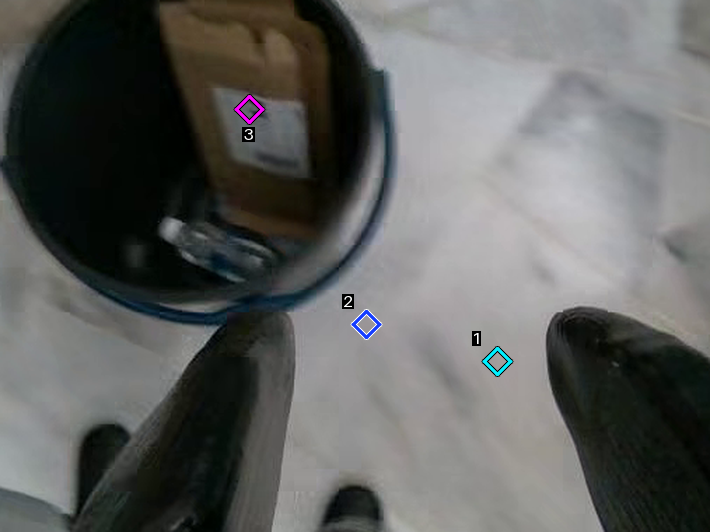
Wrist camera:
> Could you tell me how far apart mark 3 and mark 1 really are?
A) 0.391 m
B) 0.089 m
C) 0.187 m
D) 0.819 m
A
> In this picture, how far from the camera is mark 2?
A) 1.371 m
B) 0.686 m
B
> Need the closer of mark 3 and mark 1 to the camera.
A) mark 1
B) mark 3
B
